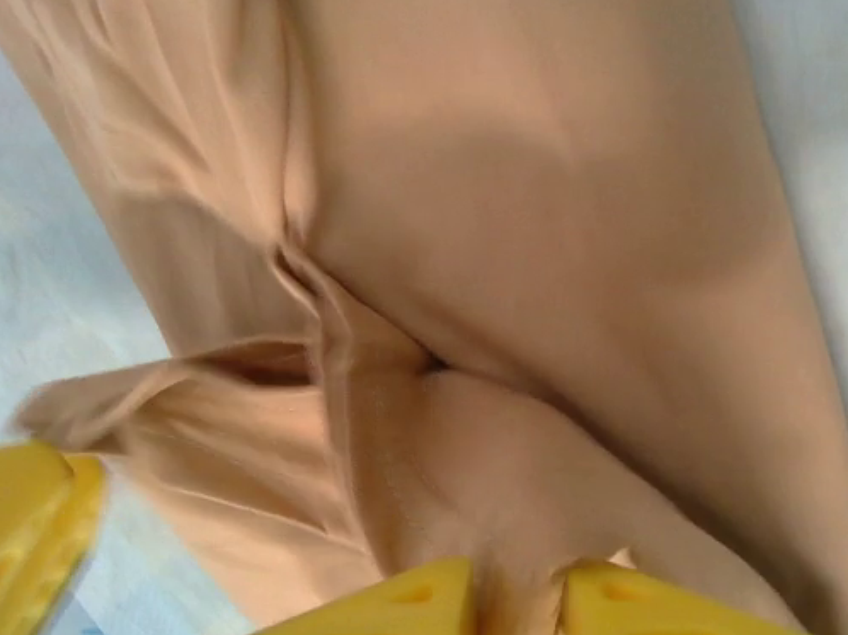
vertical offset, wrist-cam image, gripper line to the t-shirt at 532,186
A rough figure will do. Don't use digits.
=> up: four centimetres
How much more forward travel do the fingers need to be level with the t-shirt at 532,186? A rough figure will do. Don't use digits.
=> six centimetres
